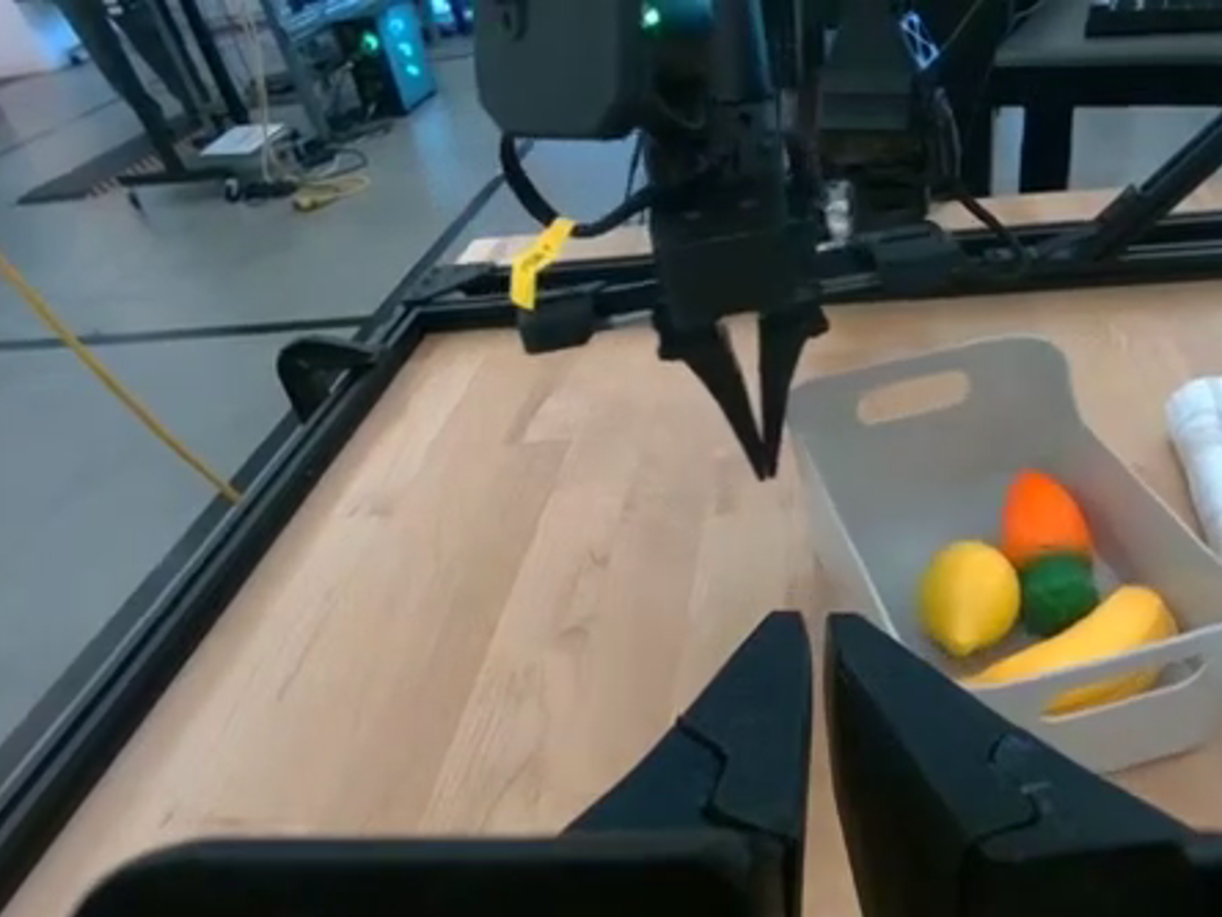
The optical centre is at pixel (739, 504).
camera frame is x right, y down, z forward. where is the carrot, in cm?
(13.2, 0.5, 38.9)
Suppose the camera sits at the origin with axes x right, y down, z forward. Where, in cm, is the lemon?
(9.3, 3.5, 36.4)
